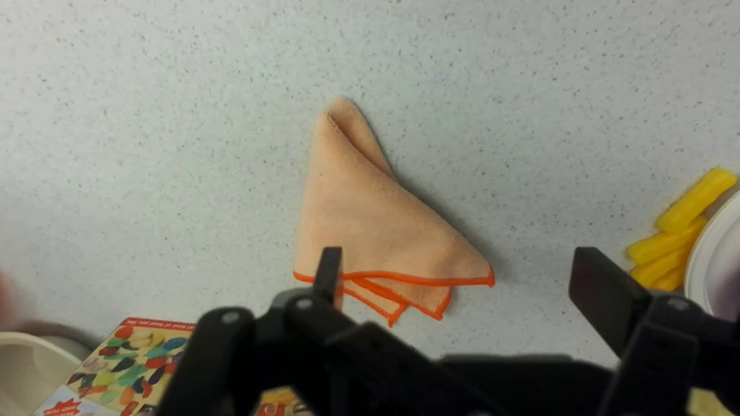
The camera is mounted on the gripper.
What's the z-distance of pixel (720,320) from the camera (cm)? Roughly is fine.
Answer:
approx. 12 centimeters
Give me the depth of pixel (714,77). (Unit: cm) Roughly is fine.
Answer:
approx. 26 centimeters
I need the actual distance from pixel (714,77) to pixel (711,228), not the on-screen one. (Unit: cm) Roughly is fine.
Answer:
approx. 10 centimeters
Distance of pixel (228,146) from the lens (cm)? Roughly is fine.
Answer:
approx. 32 centimeters
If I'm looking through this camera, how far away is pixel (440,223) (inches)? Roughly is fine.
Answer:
approx. 12 inches
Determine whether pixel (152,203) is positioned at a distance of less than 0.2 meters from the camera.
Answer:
no
